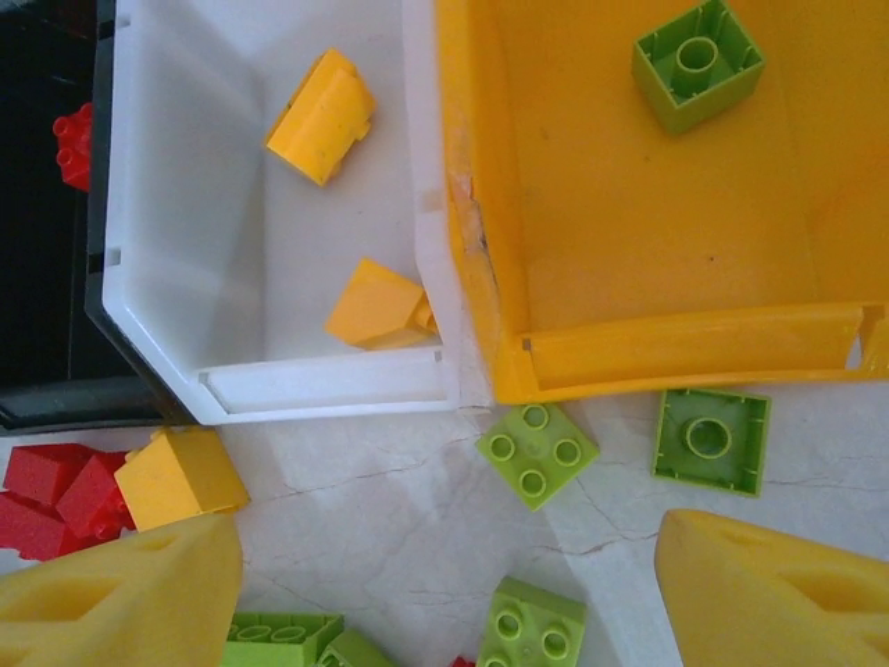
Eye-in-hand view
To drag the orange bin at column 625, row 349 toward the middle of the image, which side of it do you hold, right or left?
left
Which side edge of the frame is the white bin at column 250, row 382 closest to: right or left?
left
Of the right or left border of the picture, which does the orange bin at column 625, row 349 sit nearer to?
right
